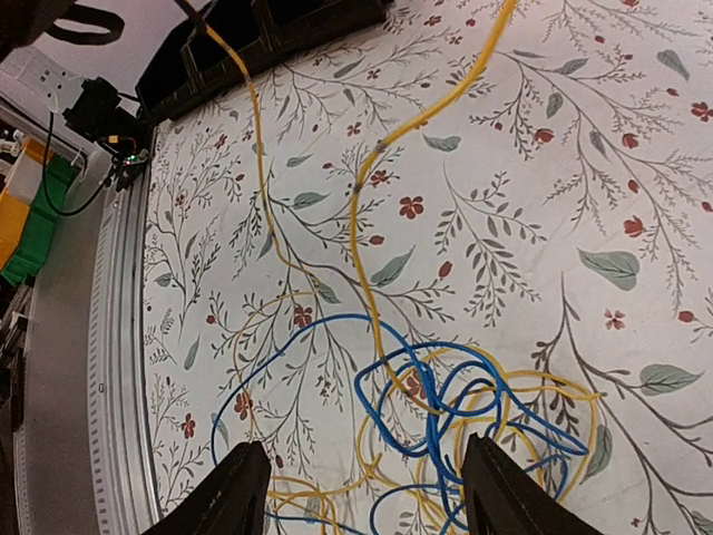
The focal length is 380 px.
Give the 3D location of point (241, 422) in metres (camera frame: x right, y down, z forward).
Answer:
(-0.078, 0.105, 0.230)

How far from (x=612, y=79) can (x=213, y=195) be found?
0.345 meters

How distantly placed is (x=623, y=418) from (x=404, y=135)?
21.6 cm

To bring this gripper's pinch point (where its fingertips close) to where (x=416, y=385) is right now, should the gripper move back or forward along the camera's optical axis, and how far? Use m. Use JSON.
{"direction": "forward", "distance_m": 0.093}

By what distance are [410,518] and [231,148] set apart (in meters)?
0.353

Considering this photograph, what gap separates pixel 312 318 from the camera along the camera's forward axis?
0.233m

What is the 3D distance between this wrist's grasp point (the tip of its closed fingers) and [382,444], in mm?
98

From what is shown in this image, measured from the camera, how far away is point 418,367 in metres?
0.189

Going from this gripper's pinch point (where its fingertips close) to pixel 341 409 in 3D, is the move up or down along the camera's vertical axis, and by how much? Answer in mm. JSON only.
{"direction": "down", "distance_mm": 28}

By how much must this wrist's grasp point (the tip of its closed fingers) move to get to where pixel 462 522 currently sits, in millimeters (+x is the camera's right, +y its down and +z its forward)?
(48, 69, 53)

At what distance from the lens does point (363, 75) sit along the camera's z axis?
0.302 metres

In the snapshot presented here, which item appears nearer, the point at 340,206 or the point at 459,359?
the point at 459,359

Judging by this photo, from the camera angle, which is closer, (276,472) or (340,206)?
(276,472)

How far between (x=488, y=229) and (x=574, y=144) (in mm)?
75

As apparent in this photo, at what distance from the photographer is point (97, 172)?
0.616 m

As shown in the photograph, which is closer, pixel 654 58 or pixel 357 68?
pixel 654 58

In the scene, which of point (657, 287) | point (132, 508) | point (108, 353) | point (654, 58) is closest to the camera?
point (657, 287)

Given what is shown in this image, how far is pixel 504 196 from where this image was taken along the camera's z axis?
7.85 inches

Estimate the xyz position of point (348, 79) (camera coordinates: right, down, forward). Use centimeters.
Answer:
(-0.9, -16.4, 31.0)

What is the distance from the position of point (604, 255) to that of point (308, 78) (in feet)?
1.007

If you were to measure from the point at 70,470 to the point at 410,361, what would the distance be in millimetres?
448

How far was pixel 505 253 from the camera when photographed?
18.8 cm

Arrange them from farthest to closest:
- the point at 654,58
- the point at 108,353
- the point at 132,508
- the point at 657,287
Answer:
the point at 108,353, the point at 132,508, the point at 654,58, the point at 657,287

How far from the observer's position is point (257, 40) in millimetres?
343

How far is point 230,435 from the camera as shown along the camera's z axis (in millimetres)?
230

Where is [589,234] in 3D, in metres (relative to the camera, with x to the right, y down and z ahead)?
(0.118, -0.015, 0.168)

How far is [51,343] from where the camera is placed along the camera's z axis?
18.18 inches
